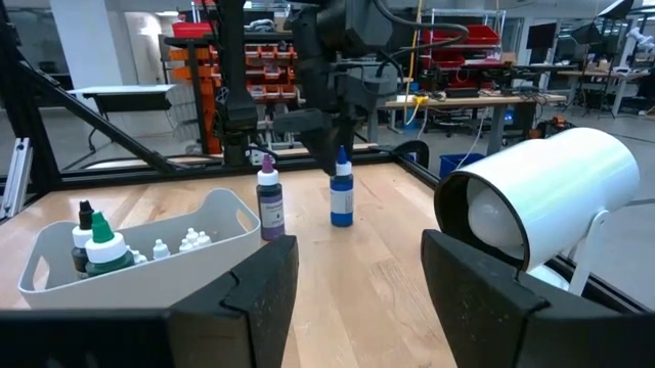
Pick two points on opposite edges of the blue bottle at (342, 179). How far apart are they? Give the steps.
Actual size ~ 11.8 cm
Endpoints: (342, 146), (342, 226)
Size in pixels = 226 - 146 = 80 px
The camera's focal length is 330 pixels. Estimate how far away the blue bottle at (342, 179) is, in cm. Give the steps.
Depth = focal length * actual size / size in pixels = 330 * 11.8 / 80 = 48.7 cm
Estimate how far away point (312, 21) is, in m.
0.393
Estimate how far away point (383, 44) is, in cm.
36.8
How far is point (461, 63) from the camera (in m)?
3.033
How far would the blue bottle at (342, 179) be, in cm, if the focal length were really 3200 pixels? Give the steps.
Depth = focal length * actual size / size in pixels = 3200 * 11.8 / 80 = 472.0 cm
